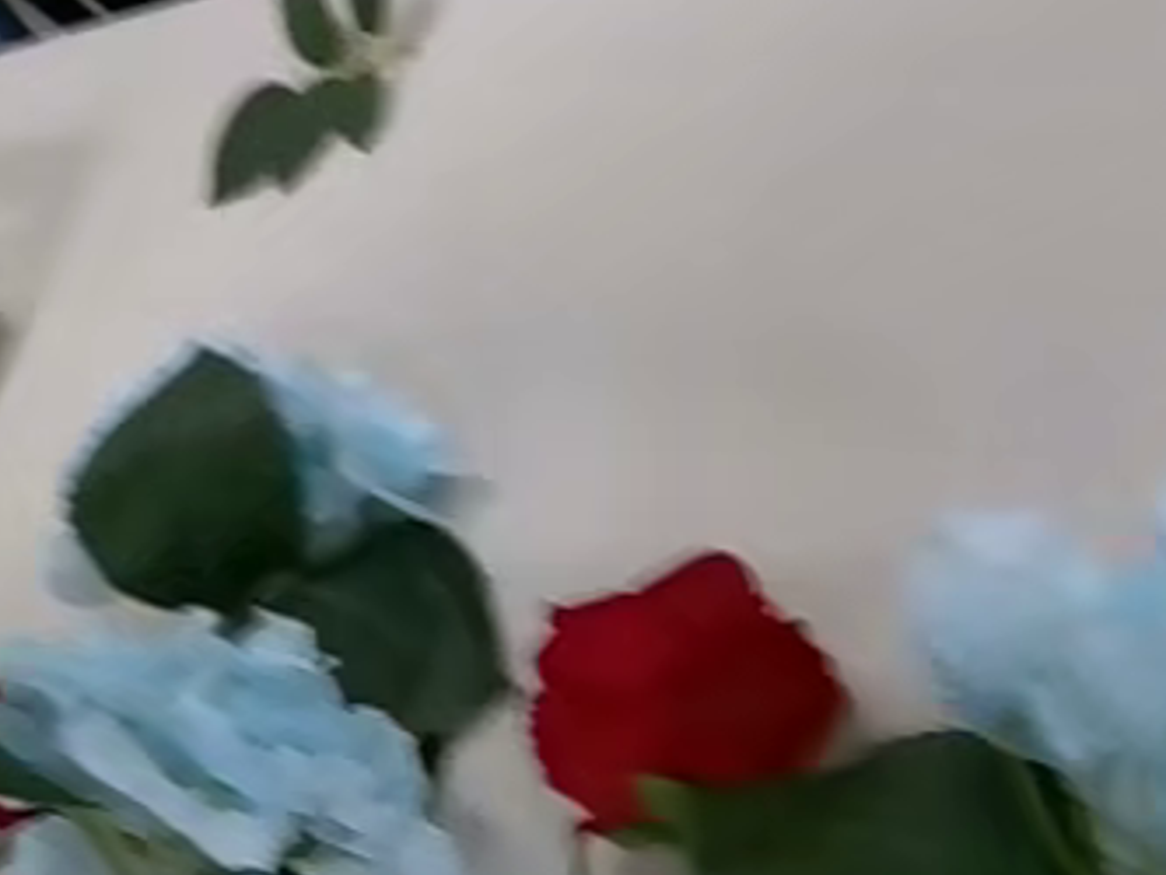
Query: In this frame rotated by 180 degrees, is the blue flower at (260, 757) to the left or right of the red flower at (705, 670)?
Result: right
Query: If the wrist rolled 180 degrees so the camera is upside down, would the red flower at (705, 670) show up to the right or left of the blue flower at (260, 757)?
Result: left
